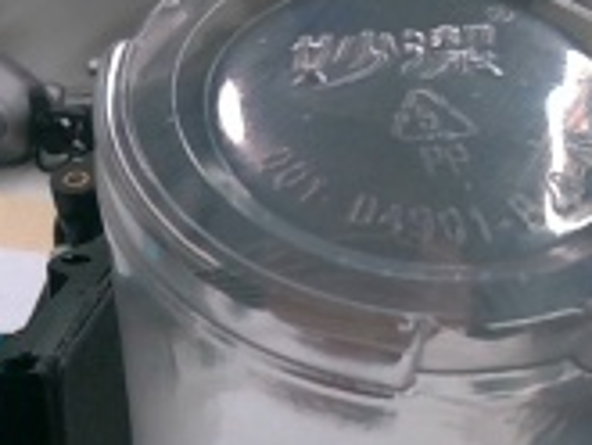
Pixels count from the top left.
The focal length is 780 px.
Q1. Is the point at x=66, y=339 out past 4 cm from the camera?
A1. Yes

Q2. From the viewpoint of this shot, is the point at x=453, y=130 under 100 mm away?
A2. Yes

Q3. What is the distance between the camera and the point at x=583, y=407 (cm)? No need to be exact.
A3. Depth: 7 cm.

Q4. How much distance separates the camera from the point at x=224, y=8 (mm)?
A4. Depth: 87 mm.

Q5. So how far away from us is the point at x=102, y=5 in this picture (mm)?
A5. Somewhere near 3510 mm.

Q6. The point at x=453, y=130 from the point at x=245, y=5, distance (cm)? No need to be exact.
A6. The distance is about 3 cm.

